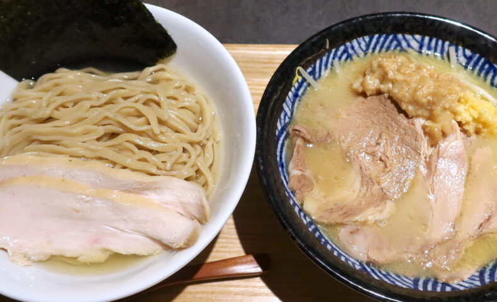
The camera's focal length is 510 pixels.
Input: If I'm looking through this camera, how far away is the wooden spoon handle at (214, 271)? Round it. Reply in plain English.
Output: Measured from the camera, the wooden spoon handle at (214, 271) is 14 inches away.
